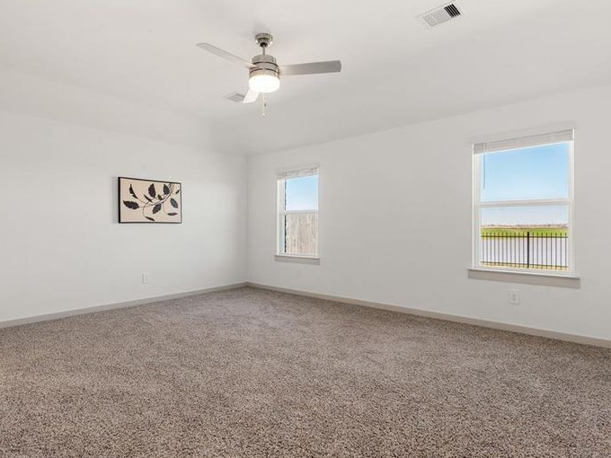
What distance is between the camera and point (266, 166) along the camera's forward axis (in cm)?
633

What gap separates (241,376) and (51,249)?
10.0ft

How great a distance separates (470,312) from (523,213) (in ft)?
3.97

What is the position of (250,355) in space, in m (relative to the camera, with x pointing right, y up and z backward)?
(-0.48, -1.07, -3.20)

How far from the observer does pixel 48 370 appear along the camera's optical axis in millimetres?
2779

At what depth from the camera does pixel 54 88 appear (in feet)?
12.4

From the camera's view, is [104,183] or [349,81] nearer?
[349,81]

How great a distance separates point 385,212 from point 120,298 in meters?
3.68

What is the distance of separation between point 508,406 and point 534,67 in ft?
9.27

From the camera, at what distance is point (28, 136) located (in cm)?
405

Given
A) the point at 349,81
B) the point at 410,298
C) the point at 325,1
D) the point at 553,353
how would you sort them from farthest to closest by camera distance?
1. the point at 410,298
2. the point at 349,81
3. the point at 553,353
4. the point at 325,1

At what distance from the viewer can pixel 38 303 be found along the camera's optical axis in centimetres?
416

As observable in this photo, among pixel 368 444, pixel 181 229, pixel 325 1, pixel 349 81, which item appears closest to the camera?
pixel 368 444

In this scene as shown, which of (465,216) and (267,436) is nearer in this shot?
(267,436)

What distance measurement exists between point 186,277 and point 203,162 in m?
1.83

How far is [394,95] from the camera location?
4183 mm

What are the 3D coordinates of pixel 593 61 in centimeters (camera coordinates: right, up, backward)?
(239, 140, -325)

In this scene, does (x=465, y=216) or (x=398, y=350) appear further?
(x=465, y=216)

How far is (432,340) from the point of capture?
3672 mm

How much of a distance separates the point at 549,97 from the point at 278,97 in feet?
9.12

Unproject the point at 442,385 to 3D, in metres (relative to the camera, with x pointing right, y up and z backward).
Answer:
(0.94, -1.08, -2.66)

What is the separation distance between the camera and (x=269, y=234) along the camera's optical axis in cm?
631

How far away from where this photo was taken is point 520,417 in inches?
88.6
